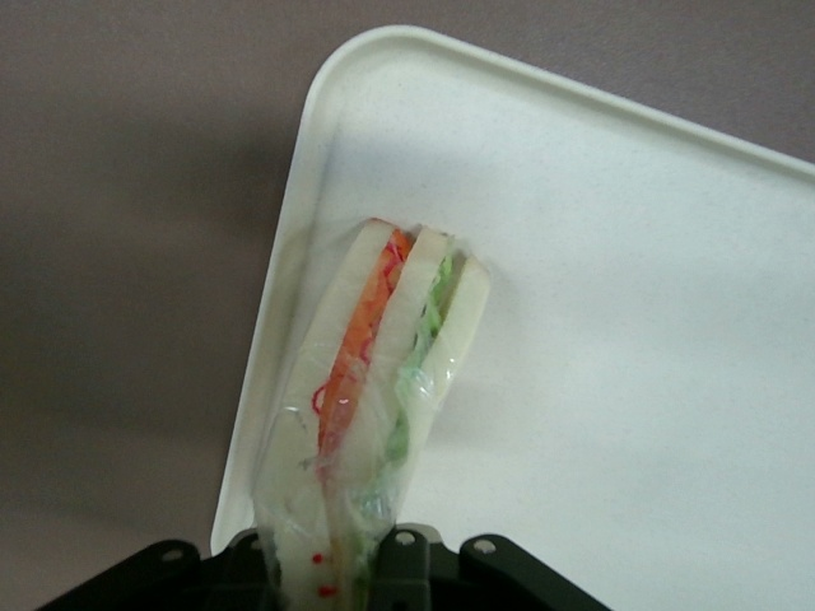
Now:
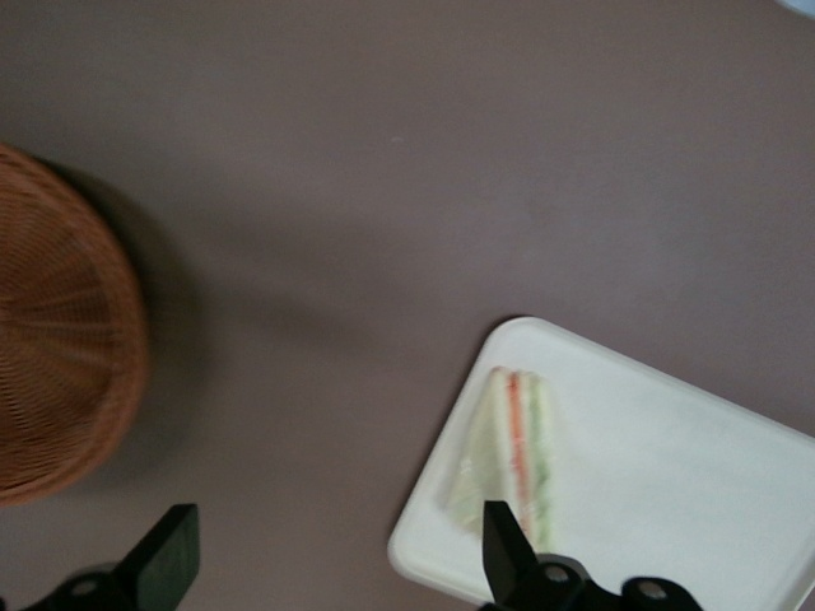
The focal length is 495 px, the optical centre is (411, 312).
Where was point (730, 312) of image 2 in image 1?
out of view
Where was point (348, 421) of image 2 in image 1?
[74, 321]
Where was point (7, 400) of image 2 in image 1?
out of view
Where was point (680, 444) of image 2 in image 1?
[774, 303]
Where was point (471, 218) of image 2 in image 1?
out of view
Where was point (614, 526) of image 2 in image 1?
[637, 477]
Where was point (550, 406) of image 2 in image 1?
[481, 246]
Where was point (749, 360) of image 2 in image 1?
out of view
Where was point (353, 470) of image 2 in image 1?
[112, 414]
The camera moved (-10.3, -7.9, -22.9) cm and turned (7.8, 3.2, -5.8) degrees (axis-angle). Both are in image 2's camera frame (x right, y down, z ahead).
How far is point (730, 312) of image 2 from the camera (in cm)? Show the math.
Same point in image 1: out of view, so can't triangulate
Estimated depth: about 41.5 cm
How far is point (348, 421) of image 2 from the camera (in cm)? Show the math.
Same point in image 1: (74, 321)
Lens distortion: small
With the camera's turn undone = (74, 321) rotated by (-7.8, -3.2, 5.8) degrees = (27, 353)
Shift in x = 27 - 348 = -321 px
Pixels from centre = 27 - 411 = -384 px
Depth = (focal length * move right - pixels from centre * move ahead) / shift = (495 * (-10.3) - (-384) * (-22.9)) / (-321) = (-5098.5 - 8793.6) / (-321) = -13892.1 / (-321) = 43.3 cm
